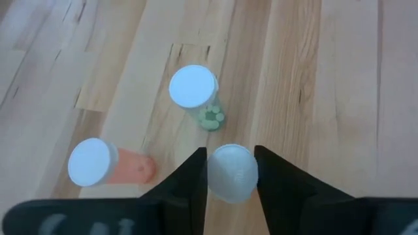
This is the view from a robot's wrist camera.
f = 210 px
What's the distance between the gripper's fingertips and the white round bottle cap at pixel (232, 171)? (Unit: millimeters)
12 mm
